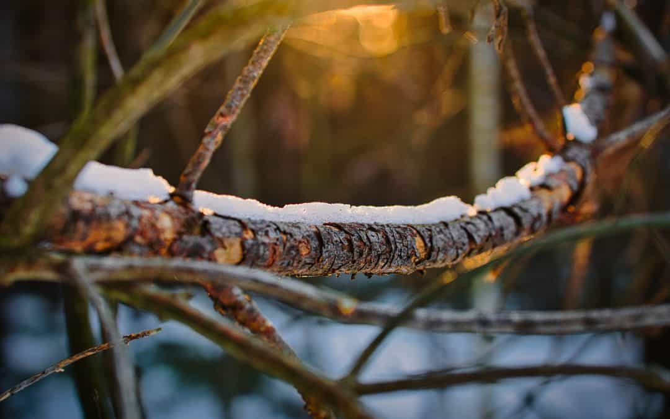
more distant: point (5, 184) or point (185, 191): Point (185, 191).
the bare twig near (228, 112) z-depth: 40.1 centimetres.
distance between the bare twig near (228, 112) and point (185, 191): 5.8 centimetres.
